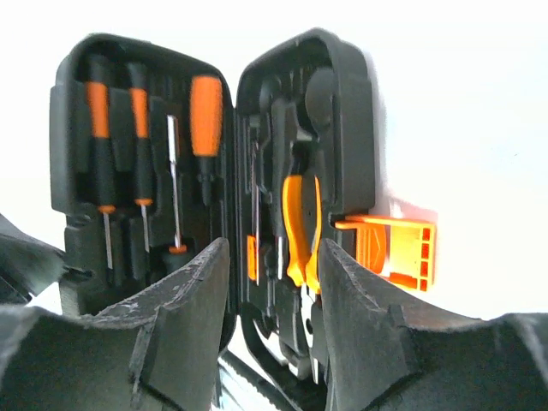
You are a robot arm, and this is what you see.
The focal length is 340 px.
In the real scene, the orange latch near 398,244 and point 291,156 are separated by 95 millimeters, point to point.
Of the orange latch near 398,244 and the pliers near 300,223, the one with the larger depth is the pliers.
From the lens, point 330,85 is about 194 millimeters away.
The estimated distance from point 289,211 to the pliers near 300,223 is 11 millimeters.
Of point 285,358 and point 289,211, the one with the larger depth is point 285,358.
